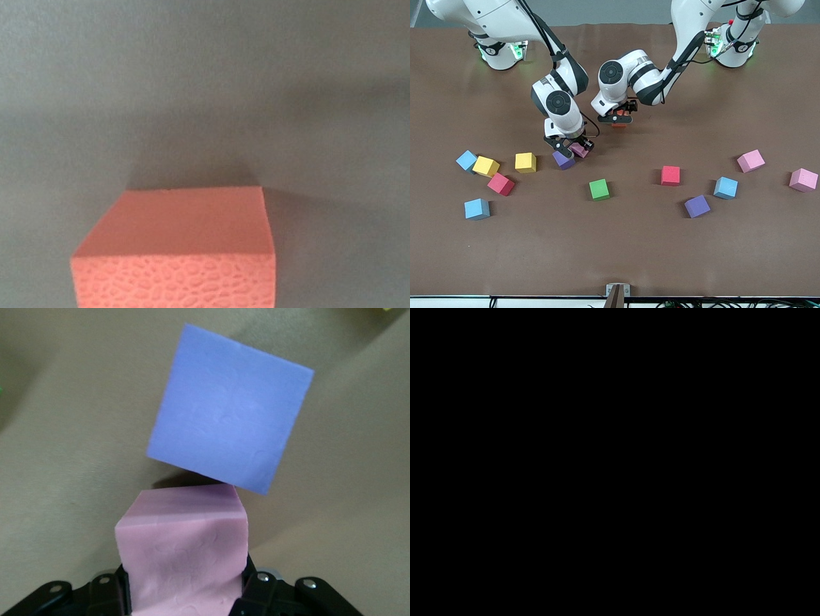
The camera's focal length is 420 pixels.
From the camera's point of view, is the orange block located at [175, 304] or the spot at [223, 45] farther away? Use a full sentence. Comparing how far the spot at [223, 45] and the orange block located at [175, 304] are from the camera, the farther is the spot at [223, 45].
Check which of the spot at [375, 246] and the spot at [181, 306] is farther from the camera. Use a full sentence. Measured from the camera, the farther of the spot at [375, 246] and the spot at [181, 306] is the spot at [375, 246].
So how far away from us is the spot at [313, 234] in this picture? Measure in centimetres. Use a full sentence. The spot at [313, 234] lies at roughly 17.3 centimetres from the camera.
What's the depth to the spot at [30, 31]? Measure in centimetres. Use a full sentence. From the viewpoint of this photo, the spot at [30, 31] is 16.1 centimetres away.
